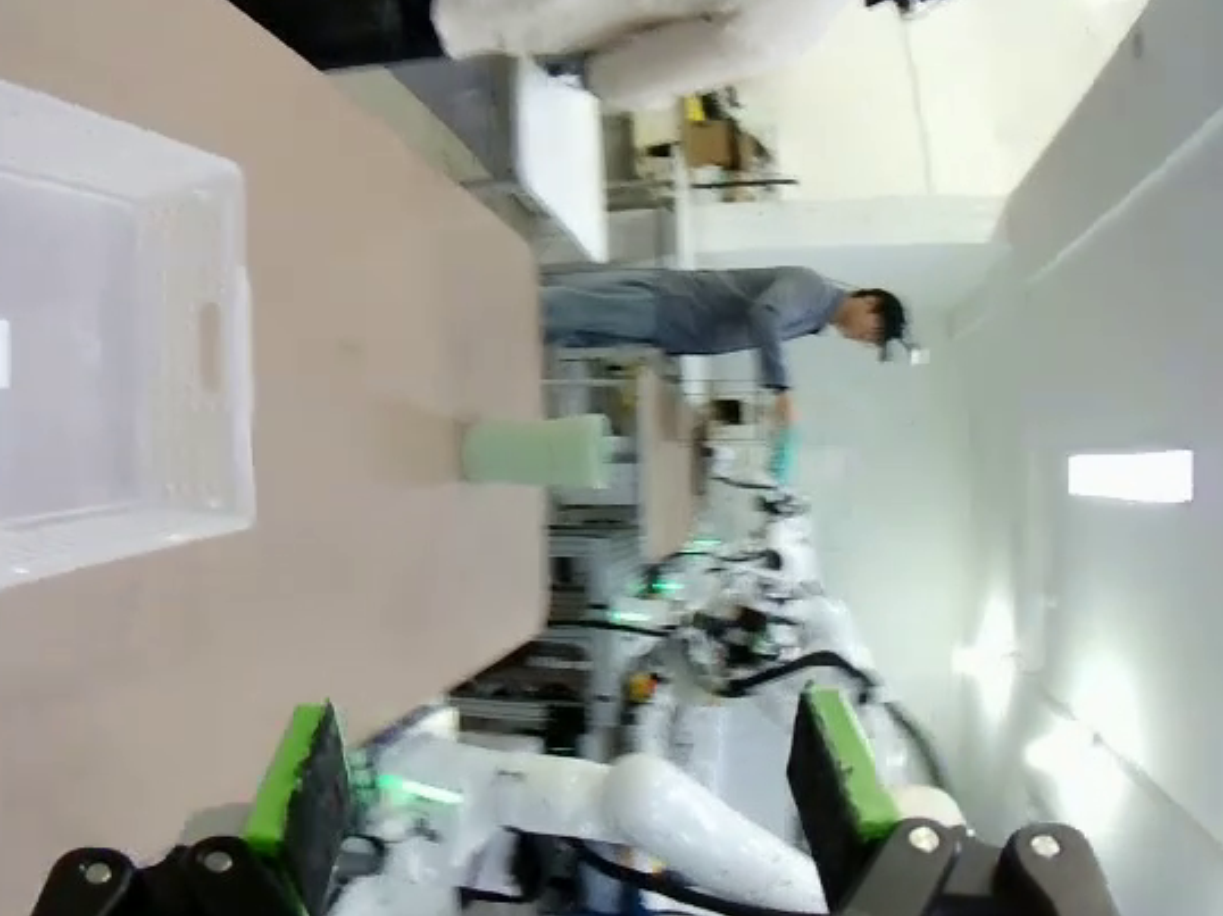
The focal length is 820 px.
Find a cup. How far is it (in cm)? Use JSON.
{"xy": [535, 451], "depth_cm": 93.6}
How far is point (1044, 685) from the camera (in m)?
3.267
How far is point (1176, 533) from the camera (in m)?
2.206
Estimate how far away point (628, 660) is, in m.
2.733
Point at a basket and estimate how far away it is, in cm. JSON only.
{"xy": [221, 198], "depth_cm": 43.5}
